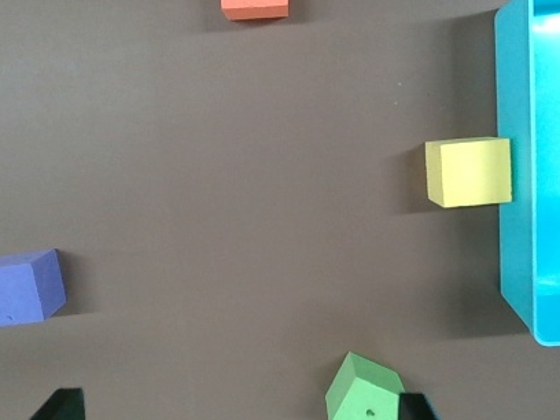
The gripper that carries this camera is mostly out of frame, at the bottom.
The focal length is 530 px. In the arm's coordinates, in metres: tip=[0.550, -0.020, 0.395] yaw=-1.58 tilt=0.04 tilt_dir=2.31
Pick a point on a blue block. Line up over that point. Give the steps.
Blue block: pixel (19, 287)
Spot straight below the gripper: (276, 214)
Error right in the picture ≈ -0.250 m
Error up in the picture ≈ -0.061 m
Picture right, in the arm's axes = (cos(yaw), sin(yaw)) = (cos(-1.58), sin(-1.58)) = (-0.009, -1.000)
Picture up, in the arm's axes = (-sin(yaw), cos(yaw)) = (1.000, -0.009)
Move = error right · picture right + error up · picture up = -0.250 · (-0.009, -1.000) + (-0.061) · (1.000, -0.009) = (-0.059, 0.251) m
Target = tip + move = (0.550, -0.020) + (-0.059, 0.251) = (0.491, 0.231) m
Distance to move = √((-0.059)² + 0.251²) = 0.258 m
Lined up before moving (within 0.02 m)? 0.258 ≥ 0.02, so no
